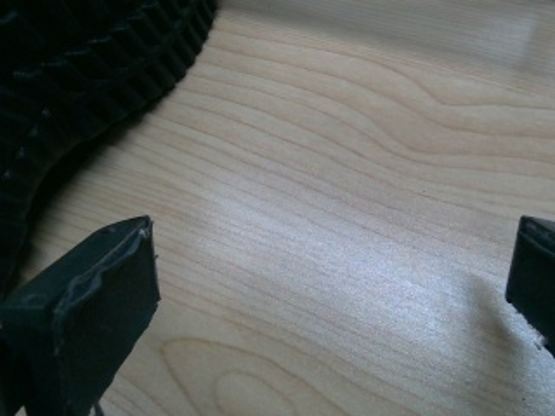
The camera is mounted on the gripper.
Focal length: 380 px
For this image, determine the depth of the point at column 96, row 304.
66 mm
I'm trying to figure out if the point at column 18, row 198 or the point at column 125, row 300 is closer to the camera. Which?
The point at column 125, row 300
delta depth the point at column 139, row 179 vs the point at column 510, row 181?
28 mm
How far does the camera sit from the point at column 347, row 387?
101 mm
